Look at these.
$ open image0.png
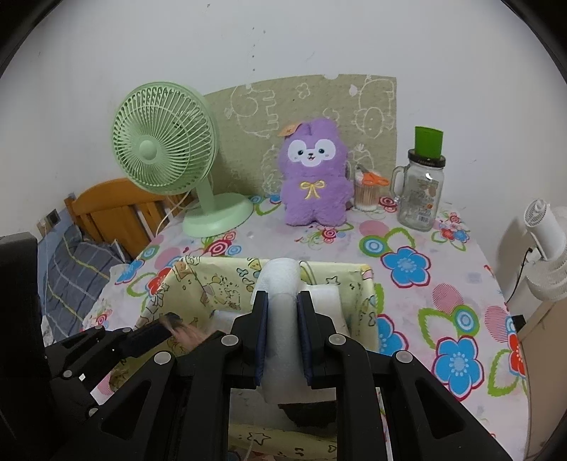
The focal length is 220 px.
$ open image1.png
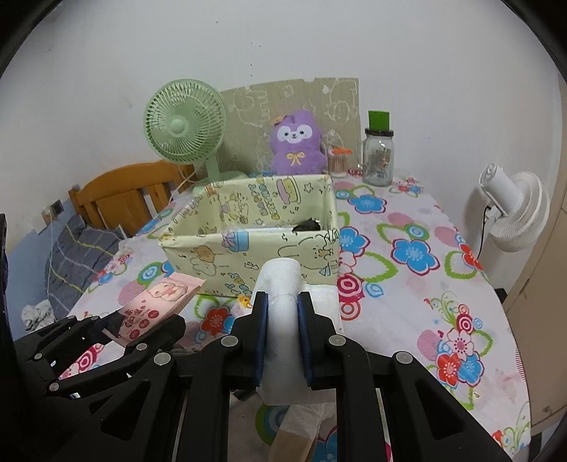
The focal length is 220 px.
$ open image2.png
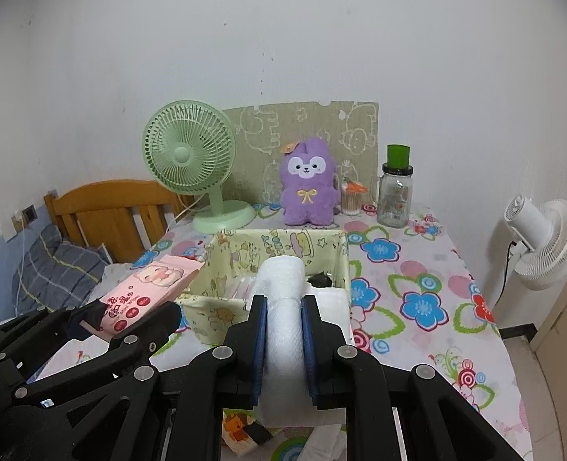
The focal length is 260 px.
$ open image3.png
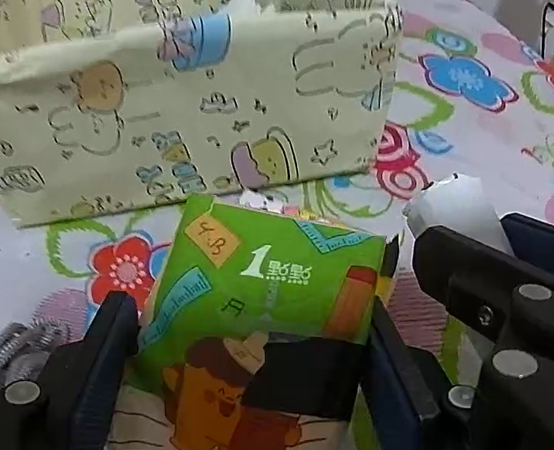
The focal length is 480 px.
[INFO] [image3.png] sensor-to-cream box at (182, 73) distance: 18.0 cm
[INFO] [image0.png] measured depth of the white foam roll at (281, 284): 12.4 cm
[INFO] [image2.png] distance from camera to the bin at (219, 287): 37.1 cm
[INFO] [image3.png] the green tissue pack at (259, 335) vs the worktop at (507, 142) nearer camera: the green tissue pack
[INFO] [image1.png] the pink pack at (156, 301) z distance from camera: 14.1 cm
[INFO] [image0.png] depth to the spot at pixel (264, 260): 20.4 cm
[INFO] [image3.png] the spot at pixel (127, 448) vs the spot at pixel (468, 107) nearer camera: the spot at pixel (127, 448)
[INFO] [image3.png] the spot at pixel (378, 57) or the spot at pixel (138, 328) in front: the spot at pixel (138, 328)
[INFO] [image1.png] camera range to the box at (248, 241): 20.5 cm
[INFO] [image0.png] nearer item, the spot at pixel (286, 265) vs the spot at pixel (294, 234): the spot at pixel (286, 265)
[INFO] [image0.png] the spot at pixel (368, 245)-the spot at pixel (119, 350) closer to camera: the spot at pixel (119, 350)
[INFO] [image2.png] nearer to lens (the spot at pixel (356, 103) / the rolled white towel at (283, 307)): the rolled white towel at (283, 307)
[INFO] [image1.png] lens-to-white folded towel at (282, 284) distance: 12.3 cm
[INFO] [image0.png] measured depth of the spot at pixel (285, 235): 40.5 cm
